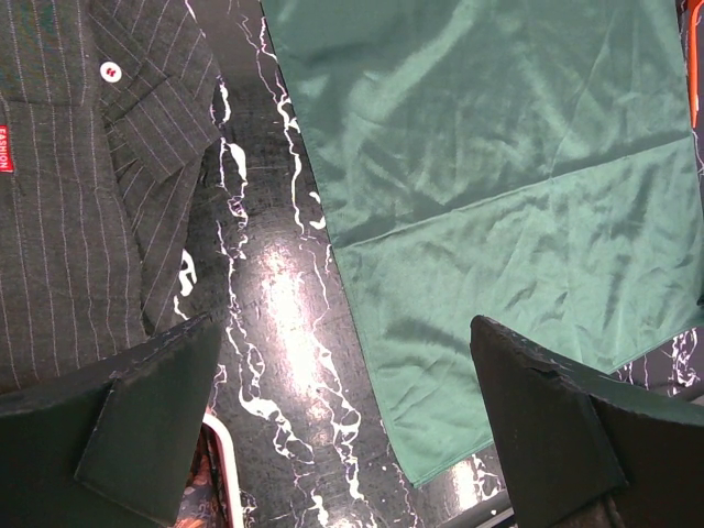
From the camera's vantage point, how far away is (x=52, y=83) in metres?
0.232

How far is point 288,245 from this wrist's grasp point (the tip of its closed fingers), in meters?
0.193

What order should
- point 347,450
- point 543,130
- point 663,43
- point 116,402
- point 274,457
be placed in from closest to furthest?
point 116,402, point 274,457, point 347,450, point 543,130, point 663,43

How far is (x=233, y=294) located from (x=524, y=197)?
0.289m

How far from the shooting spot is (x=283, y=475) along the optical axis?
13.49 inches

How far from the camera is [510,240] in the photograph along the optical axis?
0.416 metres

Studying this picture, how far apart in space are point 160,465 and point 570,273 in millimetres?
446

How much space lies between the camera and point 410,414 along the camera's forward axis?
0.385 meters

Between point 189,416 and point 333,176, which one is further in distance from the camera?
point 333,176

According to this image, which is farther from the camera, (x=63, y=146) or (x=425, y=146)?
(x=425, y=146)

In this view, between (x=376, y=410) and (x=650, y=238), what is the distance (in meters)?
0.385

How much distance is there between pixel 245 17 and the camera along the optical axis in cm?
30.9

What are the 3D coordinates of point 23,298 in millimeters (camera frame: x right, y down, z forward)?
(-196, 18, 252)

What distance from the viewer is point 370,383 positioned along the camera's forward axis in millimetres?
367

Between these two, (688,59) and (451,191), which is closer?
(451,191)

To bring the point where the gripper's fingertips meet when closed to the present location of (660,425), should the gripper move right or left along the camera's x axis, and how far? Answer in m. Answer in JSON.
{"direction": "right", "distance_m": 0.046}

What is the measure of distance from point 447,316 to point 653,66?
1.256ft

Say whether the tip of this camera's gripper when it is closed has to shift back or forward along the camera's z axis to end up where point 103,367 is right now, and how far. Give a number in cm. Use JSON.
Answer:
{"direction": "back", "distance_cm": 5.7}

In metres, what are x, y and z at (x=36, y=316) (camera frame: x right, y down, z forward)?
(-0.191, 0.029, 0.256)

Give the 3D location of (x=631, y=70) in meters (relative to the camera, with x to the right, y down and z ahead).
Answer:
(0.306, -0.217, 0.466)

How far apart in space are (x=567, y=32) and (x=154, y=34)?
388 millimetres

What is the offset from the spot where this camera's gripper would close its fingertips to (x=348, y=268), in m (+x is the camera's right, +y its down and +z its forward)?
(-0.003, -0.019, 0.203)

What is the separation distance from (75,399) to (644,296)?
57.7cm

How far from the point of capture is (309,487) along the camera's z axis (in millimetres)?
352

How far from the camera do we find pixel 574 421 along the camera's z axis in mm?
83

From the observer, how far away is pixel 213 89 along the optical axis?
10.80 inches

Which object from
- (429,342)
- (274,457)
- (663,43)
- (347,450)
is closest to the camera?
(274,457)
